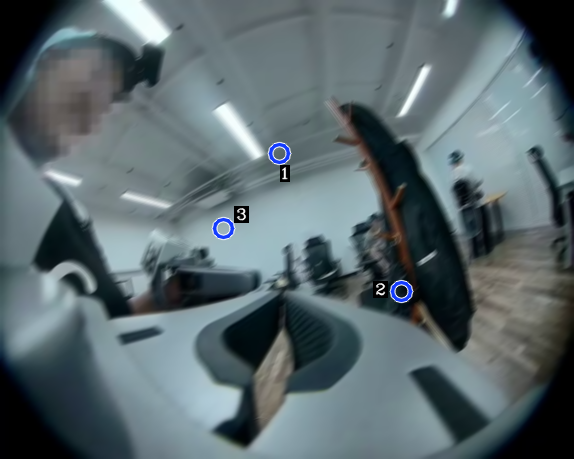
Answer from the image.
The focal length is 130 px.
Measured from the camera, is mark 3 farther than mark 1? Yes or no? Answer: Yes
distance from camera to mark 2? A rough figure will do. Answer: Around 1 foot
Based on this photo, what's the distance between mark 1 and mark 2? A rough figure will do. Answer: Around 11 feet
